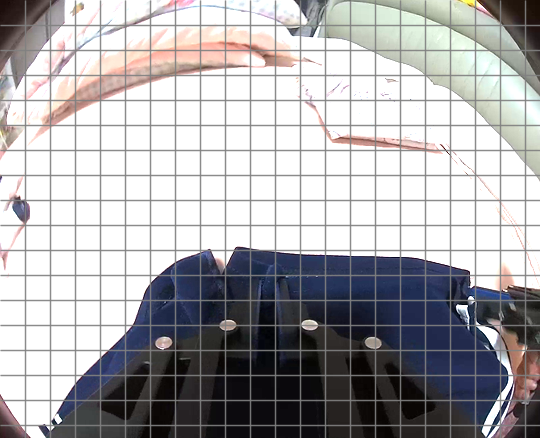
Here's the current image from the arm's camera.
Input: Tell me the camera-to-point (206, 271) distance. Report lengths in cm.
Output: Depth: 12 centimetres.
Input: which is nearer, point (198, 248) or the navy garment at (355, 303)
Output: The navy garment at (355, 303) is closer to the camera.
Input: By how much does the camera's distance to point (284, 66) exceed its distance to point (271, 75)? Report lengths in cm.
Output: 7 centimetres.
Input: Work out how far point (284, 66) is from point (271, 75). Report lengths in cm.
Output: Roughly 13 centimetres in a straight line.
